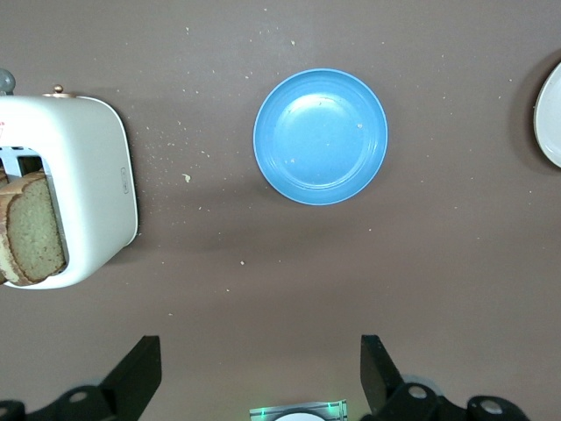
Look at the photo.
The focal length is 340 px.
(1) width check, the blue plate vs 0.11 m: is it wider
[A] Yes
[B] No
Solution: [A]
(2) From this vantage point, how far off is the blue plate?
[A] 0.260 m
[B] 0.515 m
Solution: [B]
